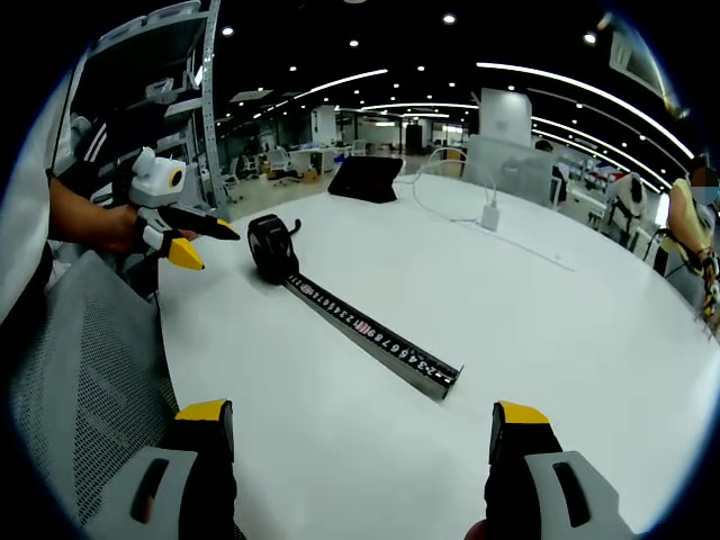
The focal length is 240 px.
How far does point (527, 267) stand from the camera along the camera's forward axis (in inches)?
13.12

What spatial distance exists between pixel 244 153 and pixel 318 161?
6.967 feet

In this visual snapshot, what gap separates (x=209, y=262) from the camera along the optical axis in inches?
14.91

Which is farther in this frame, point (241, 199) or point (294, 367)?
point (241, 199)

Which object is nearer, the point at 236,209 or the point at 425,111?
the point at 236,209

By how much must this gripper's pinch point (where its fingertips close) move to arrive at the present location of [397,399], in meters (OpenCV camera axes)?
(0.023, 0.030, 0.049)

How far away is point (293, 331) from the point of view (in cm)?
23.9

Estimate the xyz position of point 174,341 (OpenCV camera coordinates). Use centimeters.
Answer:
(-23.2, 6.8, 22.0)

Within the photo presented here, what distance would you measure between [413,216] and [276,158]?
4908 millimetres

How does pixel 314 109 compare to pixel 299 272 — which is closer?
pixel 299 272

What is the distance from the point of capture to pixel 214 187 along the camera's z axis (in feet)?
2.675

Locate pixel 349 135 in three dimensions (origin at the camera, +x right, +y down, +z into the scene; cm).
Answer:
(-34.3, -363.8, 492.5)

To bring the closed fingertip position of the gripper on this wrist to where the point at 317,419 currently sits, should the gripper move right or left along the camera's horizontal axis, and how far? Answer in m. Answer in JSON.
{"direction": "left", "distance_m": 0.039}

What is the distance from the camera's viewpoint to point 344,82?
4.017 meters

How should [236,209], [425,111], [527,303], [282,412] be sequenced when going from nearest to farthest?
[282,412] → [527,303] → [236,209] → [425,111]

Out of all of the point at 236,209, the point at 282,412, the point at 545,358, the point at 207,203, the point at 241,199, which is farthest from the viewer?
the point at 241,199

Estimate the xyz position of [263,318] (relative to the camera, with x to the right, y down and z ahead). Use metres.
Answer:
(-0.114, 0.038, 0.255)

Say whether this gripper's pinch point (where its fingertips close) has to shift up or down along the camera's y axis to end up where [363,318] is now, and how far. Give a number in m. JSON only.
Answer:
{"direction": "up", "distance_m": 0.029}

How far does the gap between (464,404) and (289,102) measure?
6602 mm

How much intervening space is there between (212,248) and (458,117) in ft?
20.041

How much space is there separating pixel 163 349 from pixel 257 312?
0.146 m

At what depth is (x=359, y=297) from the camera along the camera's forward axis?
11.07 inches

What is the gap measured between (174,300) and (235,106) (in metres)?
6.353

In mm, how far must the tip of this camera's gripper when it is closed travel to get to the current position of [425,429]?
68

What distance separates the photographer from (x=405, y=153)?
4.837m

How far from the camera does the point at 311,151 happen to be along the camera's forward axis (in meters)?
4.051

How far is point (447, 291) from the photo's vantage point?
0.940 feet
